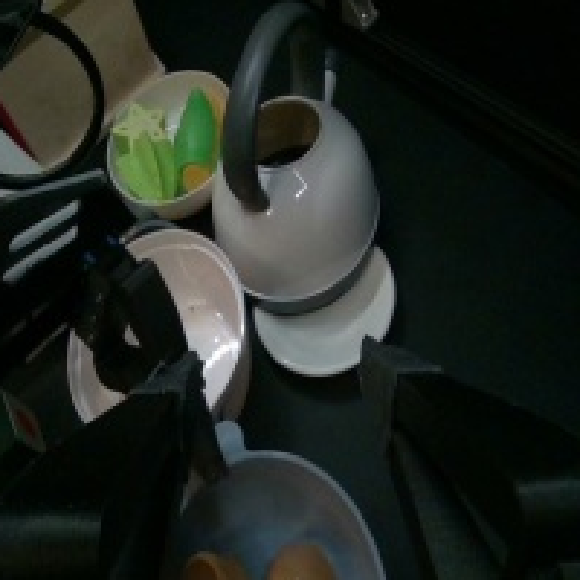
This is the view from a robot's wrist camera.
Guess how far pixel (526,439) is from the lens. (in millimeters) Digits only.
84

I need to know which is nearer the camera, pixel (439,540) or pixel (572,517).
pixel (572,517)

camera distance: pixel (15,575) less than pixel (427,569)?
Yes

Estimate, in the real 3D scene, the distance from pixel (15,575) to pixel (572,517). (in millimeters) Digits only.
87

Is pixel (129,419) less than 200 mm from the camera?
Yes

